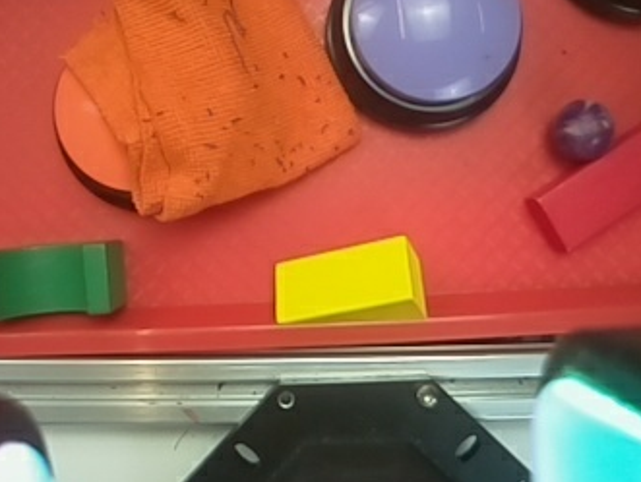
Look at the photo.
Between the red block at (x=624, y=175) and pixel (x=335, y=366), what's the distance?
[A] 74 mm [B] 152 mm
[B] 152 mm

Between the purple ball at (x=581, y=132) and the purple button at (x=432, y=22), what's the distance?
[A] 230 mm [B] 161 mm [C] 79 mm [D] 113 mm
[C] 79 mm

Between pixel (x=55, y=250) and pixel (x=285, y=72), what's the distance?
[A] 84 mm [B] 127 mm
[B] 127 mm

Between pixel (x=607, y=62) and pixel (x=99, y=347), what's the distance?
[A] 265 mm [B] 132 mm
[A] 265 mm

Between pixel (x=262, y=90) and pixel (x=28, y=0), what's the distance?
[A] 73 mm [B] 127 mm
[B] 127 mm

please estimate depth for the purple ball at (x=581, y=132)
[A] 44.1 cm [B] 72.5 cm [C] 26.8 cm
[C] 26.8 cm

